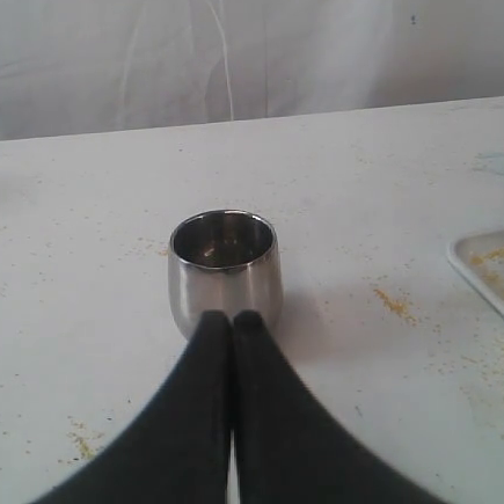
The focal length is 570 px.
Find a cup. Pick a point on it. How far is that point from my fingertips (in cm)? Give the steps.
Where the fingertips would meet: pixel (231, 352), depth ≈ 12.0 cm
Cup: pixel (223, 252), depth ≈ 38.6 cm
Ahead = object depth - fingertip depth = 38.6 - 12.0 = 26.6 cm
Right of the fingertips ≈ -0.2 cm
Down from the fingertips ≈ 0.3 cm
Distance = √(ahead² + right² + down²) = √(26.6² + (-0.2)² + 0.3²) = 26.6 cm
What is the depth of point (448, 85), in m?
0.778
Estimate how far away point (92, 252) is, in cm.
48.5
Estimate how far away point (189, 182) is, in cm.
58.8
